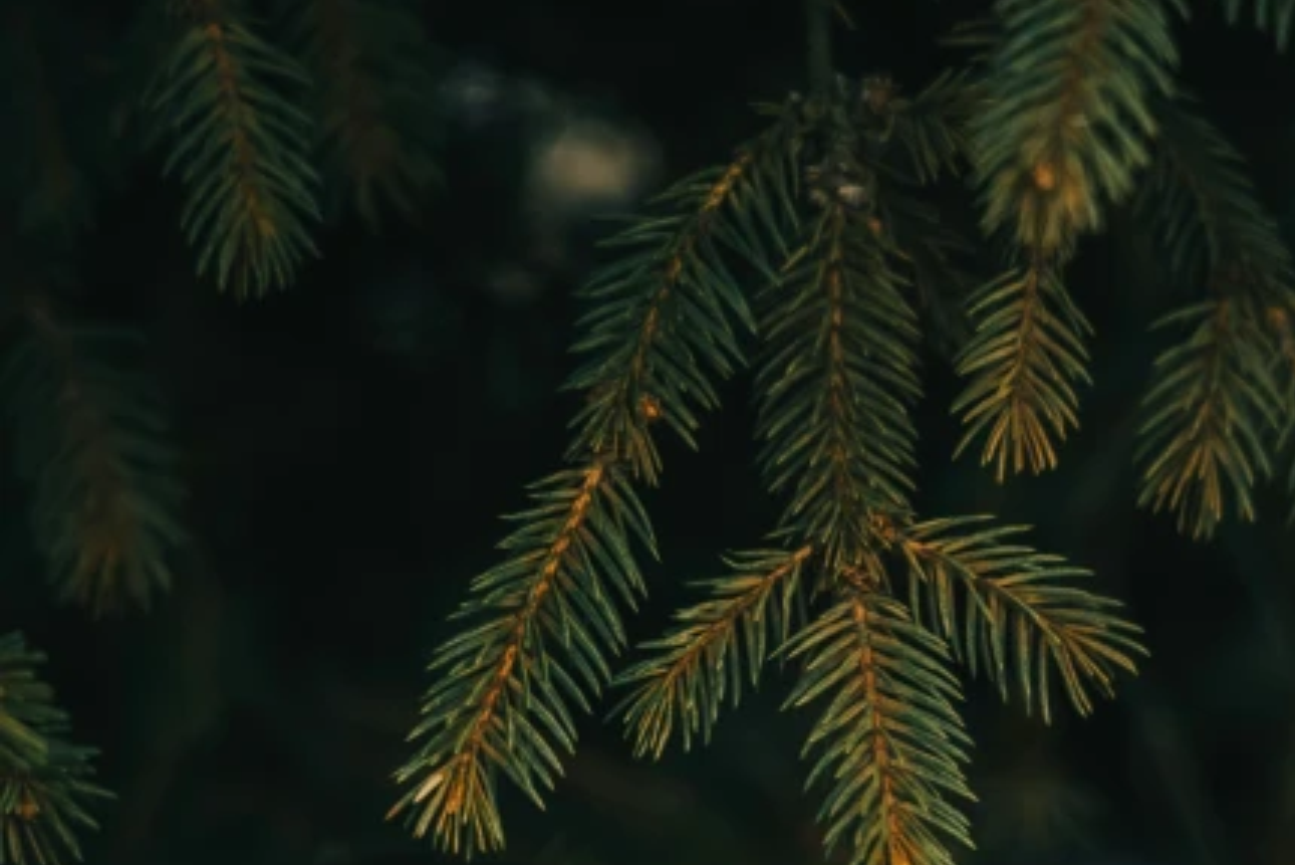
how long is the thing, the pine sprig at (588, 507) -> 4.6 inches
